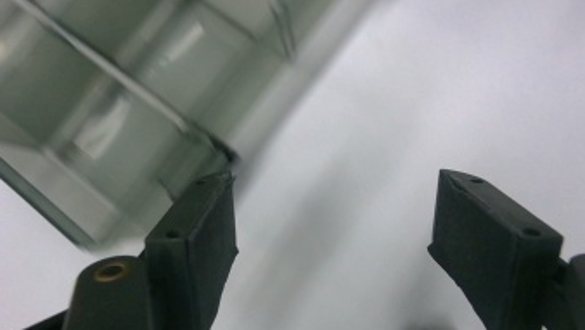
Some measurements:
Checking: how far is the spot at 115,206 from the spot at 7,192 (inches)? Answer in a sentence. The 3D distance between the spot at 115,206 and the spot at 7,192 comes to 2.1 inches.
Checking: how far is the spot at 51,327 from the spot at 2,273 (inches)? Answer in a sentence. The 3D distance between the spot at 51,327 and the spot at 2,273 comes to 5.4 inches.
Checking: how far is the spot at 392,144 from the spot at 393,11 (inches)? Answer in a sentence. The 3D distance between the spot at 392,144 and the spot at 393,11 comes to 2.2 inches.
Tell me the distance from the camera to the spot at 2,273. (Unit: inches) Tell me briefly. The depth of the spot at 2,273 is 6.6 inches.
Is the spot at 443,232 less than 3 inches away from where the picture was taken? No.
Which is the more distant of the spot at 393,11 and the spot at 51,327? Answer in a sentence. Comparing how far the spot at 393,11 and the spot at 51,327 are from the camera, the farther is the spot at 393,11.
I'd like the distance from the camera to the spot at 7,192. (Unit: inches) Answer in a sentence. The spot at 7,192 appears at a camera distance of 6.8 inches.
i need the depth for the spot at 392,144
(Unit: inches) Tell me briefly. The depth at the spot at 392,144 is 5.9 inches.
